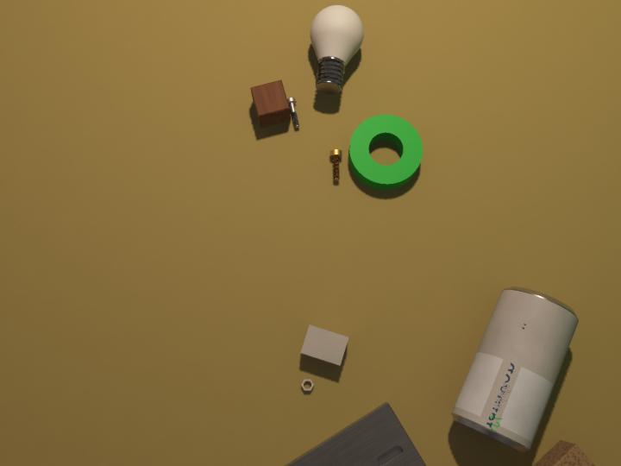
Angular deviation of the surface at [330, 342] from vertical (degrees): 90 degrees
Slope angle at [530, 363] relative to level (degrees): 1 degree
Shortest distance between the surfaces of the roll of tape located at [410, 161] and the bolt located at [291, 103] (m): 0.051 m
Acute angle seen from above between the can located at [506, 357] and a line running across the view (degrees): 65 degrees
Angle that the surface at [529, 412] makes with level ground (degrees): 26 degrees
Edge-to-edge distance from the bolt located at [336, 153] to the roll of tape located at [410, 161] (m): 0.006 m
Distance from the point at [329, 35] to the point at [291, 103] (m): 0.072 m
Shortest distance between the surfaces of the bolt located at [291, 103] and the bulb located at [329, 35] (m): 0.025 m
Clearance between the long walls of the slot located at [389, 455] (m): 0.008 m
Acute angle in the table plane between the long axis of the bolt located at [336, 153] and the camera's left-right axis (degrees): 89 degrees
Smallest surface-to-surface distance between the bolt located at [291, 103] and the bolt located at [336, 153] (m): 0.039 m
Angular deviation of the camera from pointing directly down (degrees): 12 degrees
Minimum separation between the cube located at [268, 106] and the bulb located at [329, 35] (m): 0.029 m
